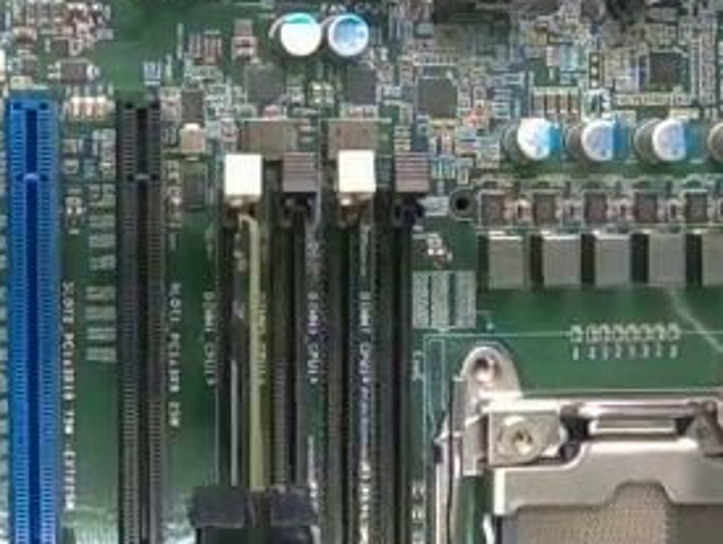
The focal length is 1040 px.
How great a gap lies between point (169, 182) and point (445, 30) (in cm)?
6.2

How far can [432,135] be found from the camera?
0.206 meters

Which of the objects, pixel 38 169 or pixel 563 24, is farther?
pixel 563 24

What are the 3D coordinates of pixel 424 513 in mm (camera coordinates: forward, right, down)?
(213, 11, 47)

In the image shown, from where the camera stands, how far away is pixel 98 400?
199 millimetres

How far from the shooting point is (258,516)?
0.138 m

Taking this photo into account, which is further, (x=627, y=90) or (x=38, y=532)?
(x=627, y=90)

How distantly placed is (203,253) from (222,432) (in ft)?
0.114

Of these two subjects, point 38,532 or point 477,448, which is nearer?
point 38,532

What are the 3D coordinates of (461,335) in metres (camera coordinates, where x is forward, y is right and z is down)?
(0.212, 0.019, 0.012)

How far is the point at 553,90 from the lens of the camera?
210 mm

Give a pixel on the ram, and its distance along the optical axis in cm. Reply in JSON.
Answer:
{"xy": [256, 332], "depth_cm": 20.2}

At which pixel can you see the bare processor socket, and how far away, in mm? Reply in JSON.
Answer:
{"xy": [629, 505], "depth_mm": 220}

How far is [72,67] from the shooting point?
19.1 centimetres

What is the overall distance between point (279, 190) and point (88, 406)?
56mm

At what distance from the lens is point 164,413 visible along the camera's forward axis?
0.200 m

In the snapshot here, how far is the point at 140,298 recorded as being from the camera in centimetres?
19.5

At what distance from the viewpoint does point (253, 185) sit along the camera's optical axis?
0.181 meters
